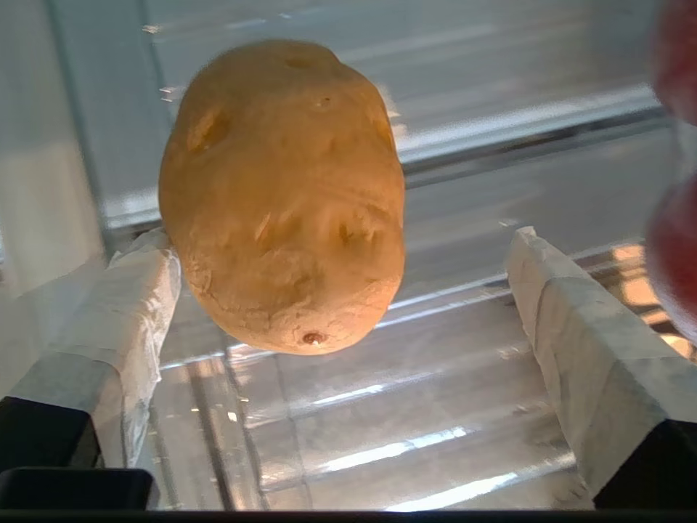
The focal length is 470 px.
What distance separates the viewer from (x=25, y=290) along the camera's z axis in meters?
0.105

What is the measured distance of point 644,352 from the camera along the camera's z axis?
0.278ft

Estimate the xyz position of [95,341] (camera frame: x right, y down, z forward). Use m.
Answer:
(-0.045, 0.014, 0.080)

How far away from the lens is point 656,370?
0.265 feet

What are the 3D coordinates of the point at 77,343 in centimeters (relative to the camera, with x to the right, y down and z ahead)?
(-4.8, 1.4, 7.9)

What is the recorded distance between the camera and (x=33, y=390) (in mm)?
68

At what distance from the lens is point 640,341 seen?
0.087 m

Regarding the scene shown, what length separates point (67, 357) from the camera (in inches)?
2.97

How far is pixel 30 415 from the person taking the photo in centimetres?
6.4

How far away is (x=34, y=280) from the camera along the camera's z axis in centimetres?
10.5

